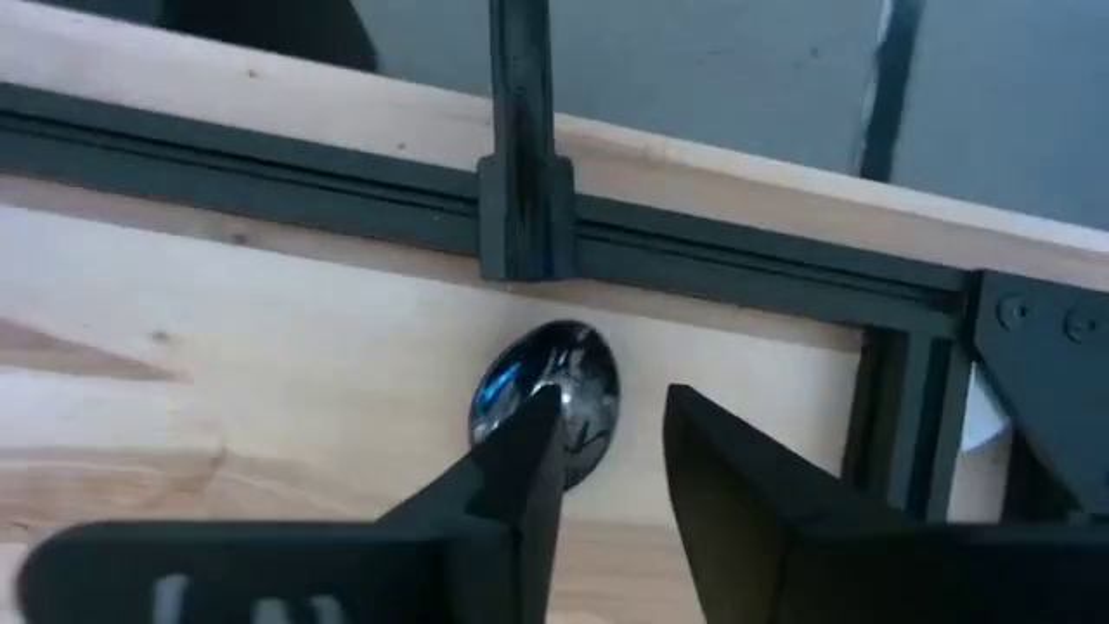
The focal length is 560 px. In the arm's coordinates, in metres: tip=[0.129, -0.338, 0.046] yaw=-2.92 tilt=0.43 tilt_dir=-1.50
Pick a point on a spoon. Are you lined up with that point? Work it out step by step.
Spoon: pixel (560, 356)
Where the gripper would land: (591, 397)
Error right in the image: about -0.008 m
Error up in the image: about 0.010 m
Image right, in the arm's axes = (cos(yaw), sin(yaw)) = (cos(-2.92), sin(-2.92)) = (-0.976, -0.220)
Image up, in the arm's axes = (-sin(yaw), cos(yaw)) = (0.220, -0.976)
Move = error right * image right + error up * image up = -0.008 * (-0.976, -0.220) + 0.010 * (0.220, -0.976) = (0.010, -0.008) m
New position = tip + move = (0.129, -0.338) + (0.010, -0.008) = (0.139, -0.346) m
Distance to move = sqrt(0.010^2 + (-0.008)^2) = 0.013 m
Lined up (within 0.02 m)? 0.013 < 0.02, so yes
